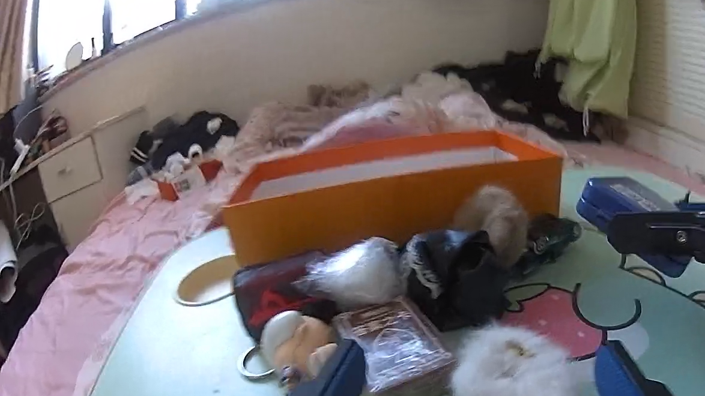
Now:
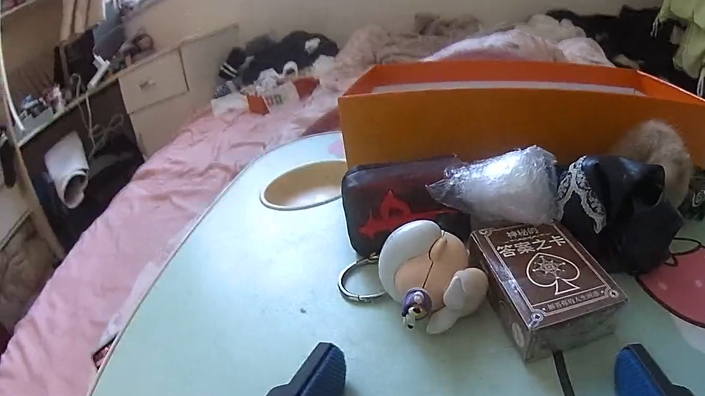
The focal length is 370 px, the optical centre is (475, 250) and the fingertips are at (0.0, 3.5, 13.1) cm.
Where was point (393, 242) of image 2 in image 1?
[269, 330]
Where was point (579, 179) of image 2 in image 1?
[413, 256]
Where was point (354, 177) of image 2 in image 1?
[241, 277]
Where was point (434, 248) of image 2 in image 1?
[297, 332]
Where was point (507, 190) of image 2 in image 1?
[353, 280]
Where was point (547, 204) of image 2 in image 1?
[390, 285]
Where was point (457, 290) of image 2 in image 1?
[315, 364]
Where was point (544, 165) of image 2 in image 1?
[384, 252]
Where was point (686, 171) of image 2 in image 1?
[519, 226]
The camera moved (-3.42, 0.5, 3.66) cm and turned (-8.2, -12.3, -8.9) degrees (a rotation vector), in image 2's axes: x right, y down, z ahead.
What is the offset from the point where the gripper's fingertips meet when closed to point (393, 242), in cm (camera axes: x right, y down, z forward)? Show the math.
Same point in image 1: (269, 330)
Lens distortion: too large to triangulate
Depth ≈ 13.2 cm
Right of the camera = (x − centre x) × depth / focal length = (393 − 475) × 13.2 / 370 = -2.9 cm
Down from the camera = (y − centre y) × depth / focal length = (242 − 250) × 13.2 / 370 = -0.3 cm
Offset = (right, down, depth) − fingertips = (-2.9, -0.3, 13.2) − (0.0, 3.5, 13.1) = (-2.9, -3.8, 0.1) cm
Would closing now pinch that exact spot? no
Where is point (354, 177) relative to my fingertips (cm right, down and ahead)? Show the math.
Same point in image 1: (241, 277)
Lens distortion: too large to triangulate
Depth ≈ 15.9 cm
Right of the camera ≈ -5.5 cm
Down from the camera ≈ -3.3 cm
Offset = (right, down, depth) − fingertips = (-5.5, -3.3, 15.9) − (0.0, 3.5, 13.1) = (-5.5, -6.8, 2.8) cm
Would closing now pinch that exact spot? no
